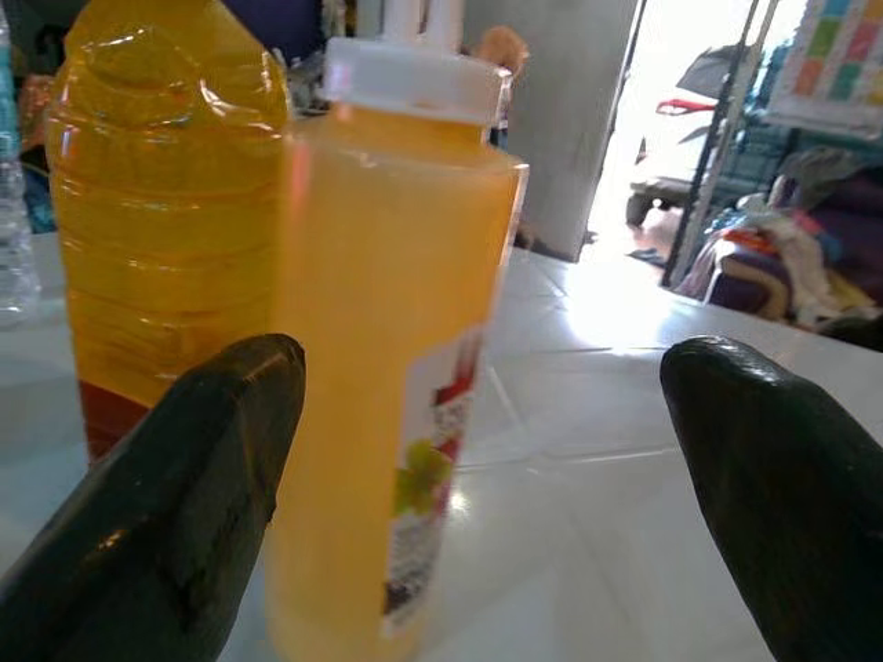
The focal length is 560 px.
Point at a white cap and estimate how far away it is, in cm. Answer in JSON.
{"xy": [406, 75], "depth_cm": 11.1}
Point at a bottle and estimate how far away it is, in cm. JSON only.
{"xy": [170, 113], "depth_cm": 14.3}
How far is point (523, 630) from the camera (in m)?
0.185
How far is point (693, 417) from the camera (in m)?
0.089
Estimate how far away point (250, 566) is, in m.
0.077
